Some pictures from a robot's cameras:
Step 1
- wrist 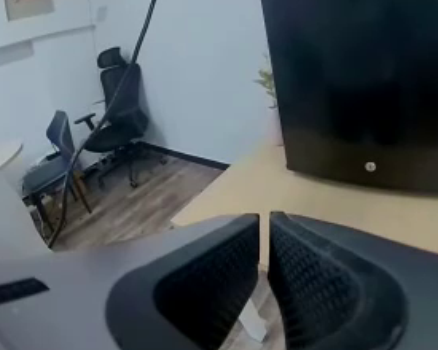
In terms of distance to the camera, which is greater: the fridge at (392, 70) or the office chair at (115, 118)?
The office chair.
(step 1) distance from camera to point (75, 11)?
6.0 ft.
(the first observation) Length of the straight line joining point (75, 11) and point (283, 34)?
8.0 ft.
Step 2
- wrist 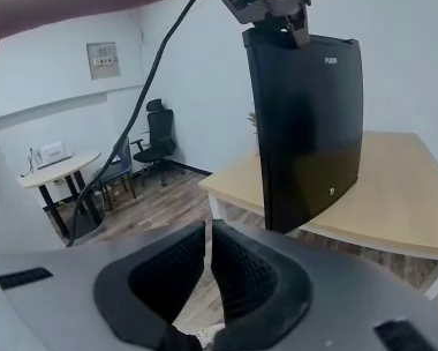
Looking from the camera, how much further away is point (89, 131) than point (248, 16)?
6.0 ft.
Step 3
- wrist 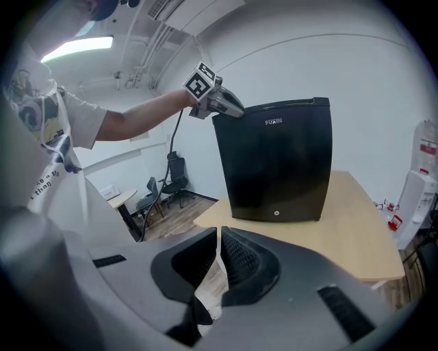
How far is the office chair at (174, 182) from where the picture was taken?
7.3 ft.
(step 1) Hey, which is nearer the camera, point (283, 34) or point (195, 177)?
Point (283, 34).
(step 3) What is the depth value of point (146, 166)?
6.8 ft.
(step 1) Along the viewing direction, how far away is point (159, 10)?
4.9 ft.
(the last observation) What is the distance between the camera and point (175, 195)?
8.2 ft.
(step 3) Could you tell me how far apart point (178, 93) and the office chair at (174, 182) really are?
7.2 ft.
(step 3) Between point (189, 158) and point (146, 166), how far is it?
3.5 ft.
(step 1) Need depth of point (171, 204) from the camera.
6.1 ft.
